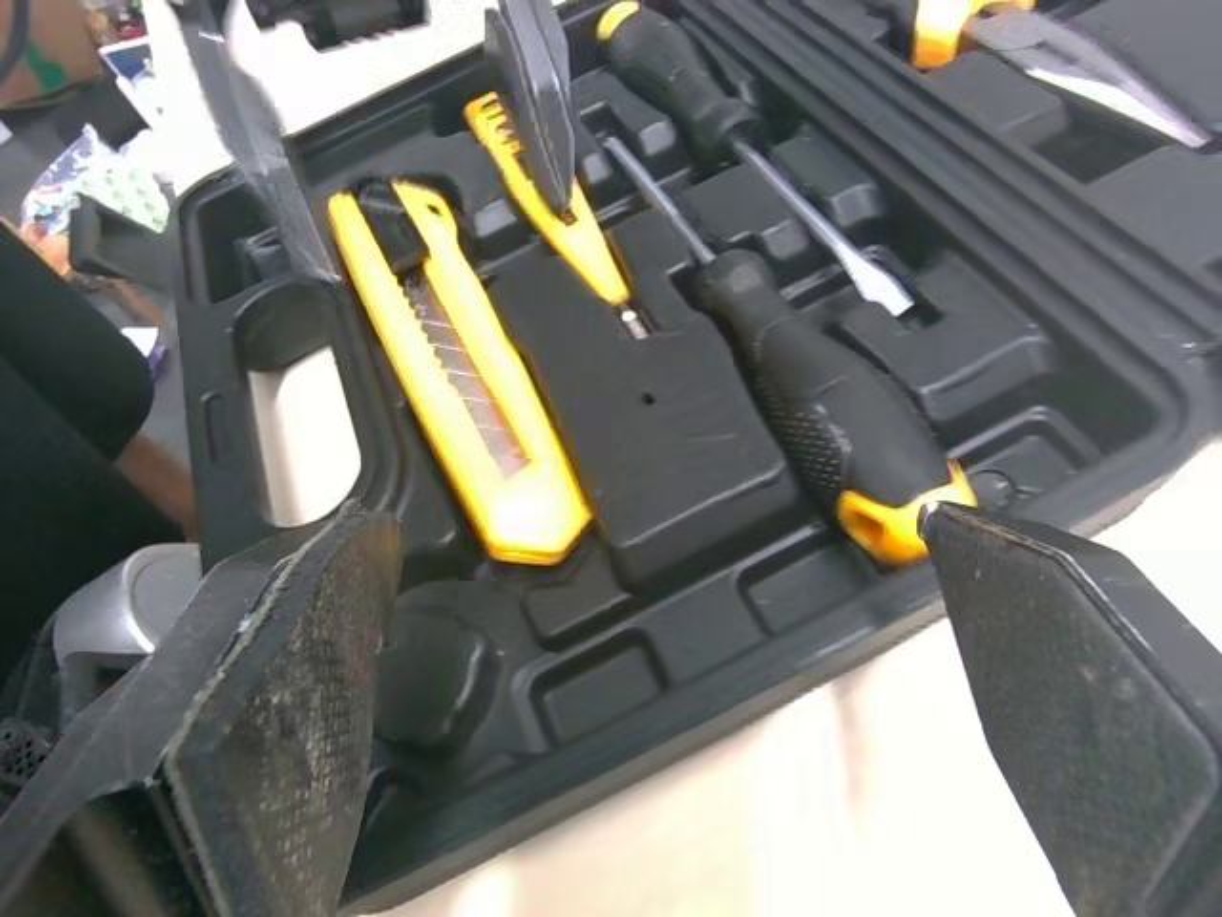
What's the minimum gripper opening that fits around the yellow utility knife at (x=472, y=396)? Answer: 0.027 m
